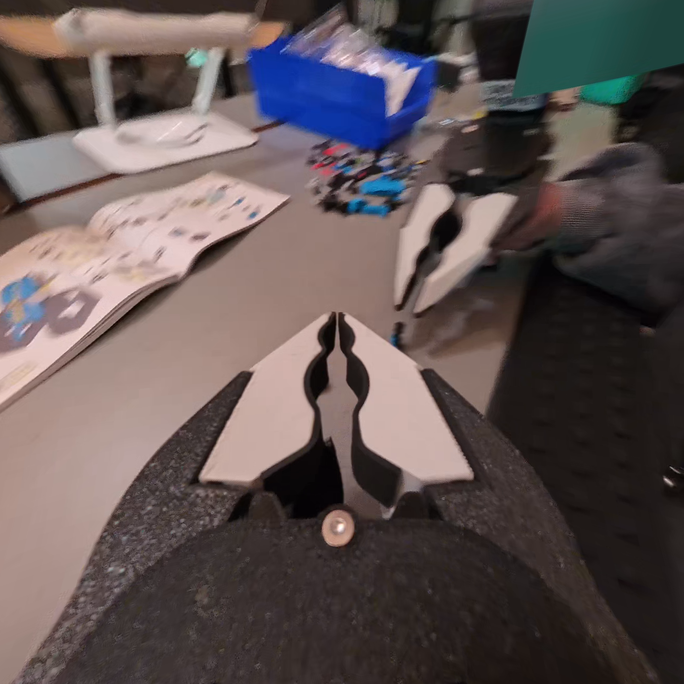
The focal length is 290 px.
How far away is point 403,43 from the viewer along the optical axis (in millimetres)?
2017

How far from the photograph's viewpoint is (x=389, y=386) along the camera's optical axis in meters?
0.09

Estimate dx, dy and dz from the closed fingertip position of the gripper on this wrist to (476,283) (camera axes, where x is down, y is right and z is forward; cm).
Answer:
(-4.7, 14.2, 15.1)

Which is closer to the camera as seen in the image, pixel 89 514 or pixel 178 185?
pixel 89 514

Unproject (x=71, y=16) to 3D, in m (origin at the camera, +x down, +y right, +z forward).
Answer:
(-0.297, -0.247, 0.262)

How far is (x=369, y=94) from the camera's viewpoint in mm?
445

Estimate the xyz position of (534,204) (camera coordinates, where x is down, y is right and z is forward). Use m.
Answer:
(-0.092, 0.128, 0.192)

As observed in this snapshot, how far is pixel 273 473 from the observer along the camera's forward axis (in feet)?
0.21

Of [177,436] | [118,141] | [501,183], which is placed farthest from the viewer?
[118,141]

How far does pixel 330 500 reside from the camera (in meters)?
0.17

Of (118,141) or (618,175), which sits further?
(118,141)

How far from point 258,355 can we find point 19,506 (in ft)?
0.49

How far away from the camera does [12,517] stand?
14.8 cm

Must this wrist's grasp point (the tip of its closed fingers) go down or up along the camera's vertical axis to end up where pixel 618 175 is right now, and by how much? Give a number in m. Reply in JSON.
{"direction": "up", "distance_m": 0.133}

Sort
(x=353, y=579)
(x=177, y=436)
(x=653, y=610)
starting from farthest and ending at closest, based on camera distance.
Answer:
(x=653, y=610)
(x=177, y=436)
(x=353, y=579)

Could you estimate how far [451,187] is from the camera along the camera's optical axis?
22.7cm

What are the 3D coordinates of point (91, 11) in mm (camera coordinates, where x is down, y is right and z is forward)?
(-311, -236, 270)

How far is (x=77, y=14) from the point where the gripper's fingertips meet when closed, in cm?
39.2

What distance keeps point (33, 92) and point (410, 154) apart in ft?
11.64

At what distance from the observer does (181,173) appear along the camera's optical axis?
39.2 cm

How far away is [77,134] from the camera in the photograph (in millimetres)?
424

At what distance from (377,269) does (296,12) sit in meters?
0.42

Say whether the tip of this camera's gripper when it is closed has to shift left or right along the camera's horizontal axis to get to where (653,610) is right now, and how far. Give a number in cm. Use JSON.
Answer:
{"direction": "right", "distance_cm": 14.3}

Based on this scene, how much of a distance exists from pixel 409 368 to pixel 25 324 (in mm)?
281

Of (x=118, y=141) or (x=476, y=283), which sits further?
(x=118, y=141)

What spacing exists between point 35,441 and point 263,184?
1.189 feet
